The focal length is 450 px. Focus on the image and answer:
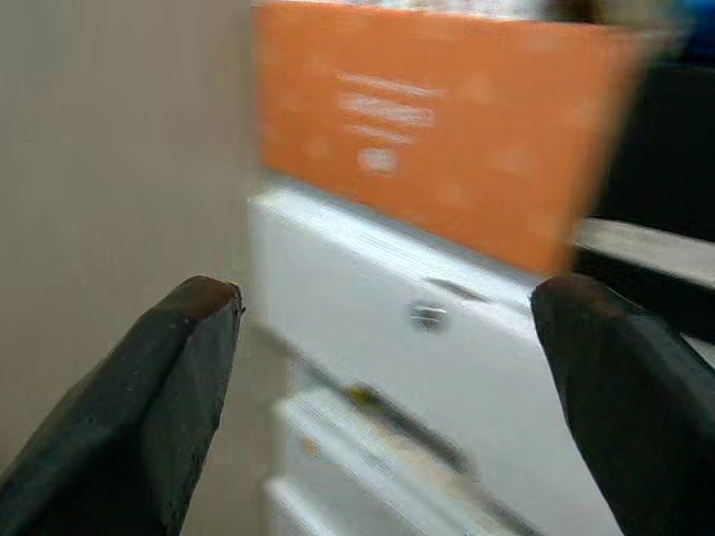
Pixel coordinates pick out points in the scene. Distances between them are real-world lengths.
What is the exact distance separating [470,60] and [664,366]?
0.21m

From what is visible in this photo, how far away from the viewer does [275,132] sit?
34.9cm

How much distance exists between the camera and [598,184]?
0.22 m

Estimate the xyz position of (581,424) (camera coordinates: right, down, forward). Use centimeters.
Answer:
(4.1, 2.9, 8.2)

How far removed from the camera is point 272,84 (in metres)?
0.33

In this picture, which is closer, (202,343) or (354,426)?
(202,343)

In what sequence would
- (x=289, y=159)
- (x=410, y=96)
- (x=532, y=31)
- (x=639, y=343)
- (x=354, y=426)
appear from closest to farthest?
(x=639, y=343), (x=532, y=31), (x=410, y=96), (x=289, y=159), (x=354, y=426)

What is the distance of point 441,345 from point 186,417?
0.24 meters

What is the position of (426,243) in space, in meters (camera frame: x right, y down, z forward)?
(0.045, -0.014, 0.299)

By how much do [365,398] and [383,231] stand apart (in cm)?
14.3

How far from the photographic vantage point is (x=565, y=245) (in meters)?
0.24

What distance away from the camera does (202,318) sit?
0.07 meters

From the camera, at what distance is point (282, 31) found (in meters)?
0.31

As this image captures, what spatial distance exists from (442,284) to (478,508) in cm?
17.5

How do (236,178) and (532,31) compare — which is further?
(236,178)

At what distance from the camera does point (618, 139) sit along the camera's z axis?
204 mm

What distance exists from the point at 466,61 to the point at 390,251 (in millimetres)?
127

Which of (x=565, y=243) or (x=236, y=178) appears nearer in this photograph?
(x=565, y=243)

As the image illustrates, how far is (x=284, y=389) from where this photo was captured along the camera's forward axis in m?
0.54

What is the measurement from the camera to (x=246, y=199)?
0.40 m

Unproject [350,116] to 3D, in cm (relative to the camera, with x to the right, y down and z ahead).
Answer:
(-0.5, -9.9, 29.9)

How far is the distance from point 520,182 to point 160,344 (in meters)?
0.22

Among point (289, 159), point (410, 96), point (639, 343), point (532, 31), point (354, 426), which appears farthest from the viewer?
point (354, 426)
